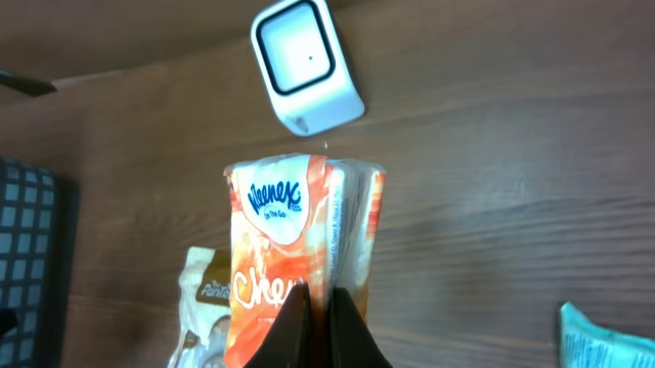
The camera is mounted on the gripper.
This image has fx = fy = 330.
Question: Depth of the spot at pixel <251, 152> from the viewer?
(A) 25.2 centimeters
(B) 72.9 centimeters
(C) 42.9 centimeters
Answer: (C)

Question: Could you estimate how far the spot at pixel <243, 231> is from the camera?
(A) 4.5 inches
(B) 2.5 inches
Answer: (A)

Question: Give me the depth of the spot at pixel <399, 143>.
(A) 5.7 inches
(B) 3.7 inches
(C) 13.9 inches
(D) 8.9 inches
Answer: (C)

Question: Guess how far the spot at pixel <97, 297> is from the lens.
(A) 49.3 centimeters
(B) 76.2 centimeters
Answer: (A)

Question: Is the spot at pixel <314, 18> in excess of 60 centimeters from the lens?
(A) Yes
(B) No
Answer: (B)

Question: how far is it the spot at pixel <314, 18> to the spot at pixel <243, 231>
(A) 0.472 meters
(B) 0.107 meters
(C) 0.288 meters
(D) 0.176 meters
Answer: (C)

